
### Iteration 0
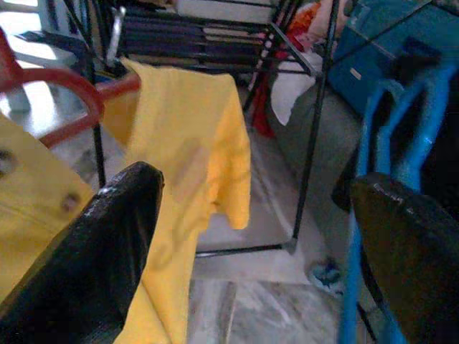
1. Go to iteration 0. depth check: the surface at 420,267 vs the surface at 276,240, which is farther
surface at 276,240
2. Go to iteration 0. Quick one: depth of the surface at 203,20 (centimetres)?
90.6

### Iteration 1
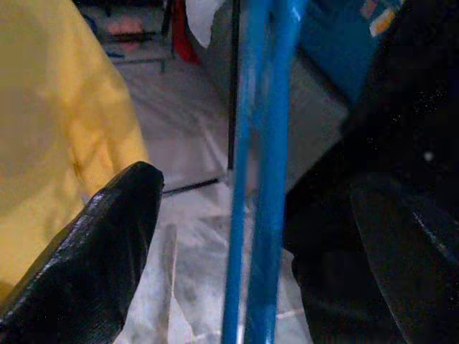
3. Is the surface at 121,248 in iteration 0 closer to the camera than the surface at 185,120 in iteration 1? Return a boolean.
True
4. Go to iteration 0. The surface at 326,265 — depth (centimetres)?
89.4
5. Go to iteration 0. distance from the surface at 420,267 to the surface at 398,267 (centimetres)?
0.9
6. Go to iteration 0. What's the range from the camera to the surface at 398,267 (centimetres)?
7.4
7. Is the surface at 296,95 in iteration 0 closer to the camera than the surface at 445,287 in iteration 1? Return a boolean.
False
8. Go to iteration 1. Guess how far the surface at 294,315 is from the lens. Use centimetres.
74.4
